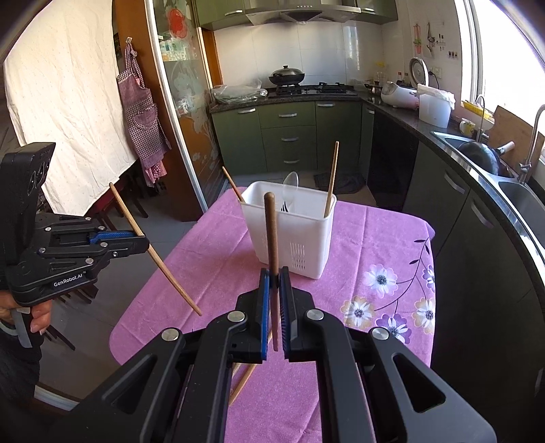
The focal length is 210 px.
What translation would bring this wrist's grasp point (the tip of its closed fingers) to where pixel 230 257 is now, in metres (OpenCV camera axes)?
(-0.087, 0.034, 0.316)

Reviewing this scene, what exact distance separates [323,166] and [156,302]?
1813 mm

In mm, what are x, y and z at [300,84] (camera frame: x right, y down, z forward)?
(307, -1426, 1771)

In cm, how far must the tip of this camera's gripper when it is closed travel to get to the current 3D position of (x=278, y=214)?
17.3

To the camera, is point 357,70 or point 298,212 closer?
point 298,212

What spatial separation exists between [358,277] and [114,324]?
5.090 ft

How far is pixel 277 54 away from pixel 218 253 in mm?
2085

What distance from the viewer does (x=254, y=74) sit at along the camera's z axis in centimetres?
173.4

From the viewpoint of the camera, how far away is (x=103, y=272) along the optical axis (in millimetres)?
1410

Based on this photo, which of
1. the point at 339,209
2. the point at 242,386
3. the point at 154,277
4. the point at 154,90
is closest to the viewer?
the point at 242,386

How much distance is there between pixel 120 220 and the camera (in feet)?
6.338

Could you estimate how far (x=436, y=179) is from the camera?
25.86 inches

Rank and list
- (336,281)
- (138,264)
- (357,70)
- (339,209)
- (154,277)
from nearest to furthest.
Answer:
(336,281)
(154,277)
(339,209)
(138,264)
(357,70)

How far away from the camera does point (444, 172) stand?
59.6cm

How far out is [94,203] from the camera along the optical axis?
128.4 centimetres

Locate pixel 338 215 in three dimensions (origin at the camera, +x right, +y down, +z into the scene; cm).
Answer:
(16.6, -2.3, 49.8)

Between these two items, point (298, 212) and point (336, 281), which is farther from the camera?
point (336, 281)

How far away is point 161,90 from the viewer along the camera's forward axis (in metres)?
0.926

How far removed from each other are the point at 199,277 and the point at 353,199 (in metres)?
1.536

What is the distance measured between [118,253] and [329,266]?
13.97 inches

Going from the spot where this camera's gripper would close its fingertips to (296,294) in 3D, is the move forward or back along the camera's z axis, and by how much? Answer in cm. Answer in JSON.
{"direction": "back", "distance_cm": 3.2}

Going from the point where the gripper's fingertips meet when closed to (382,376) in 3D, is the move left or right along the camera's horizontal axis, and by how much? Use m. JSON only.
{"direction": "right", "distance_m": 0.035}

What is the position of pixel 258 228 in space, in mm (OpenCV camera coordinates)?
(-21, 6, 345)

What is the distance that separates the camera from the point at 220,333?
6.9cm

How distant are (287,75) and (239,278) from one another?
170.2 cm

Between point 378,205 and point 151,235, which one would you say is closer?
point 378,205

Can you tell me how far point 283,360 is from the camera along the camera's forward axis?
27.6 cm
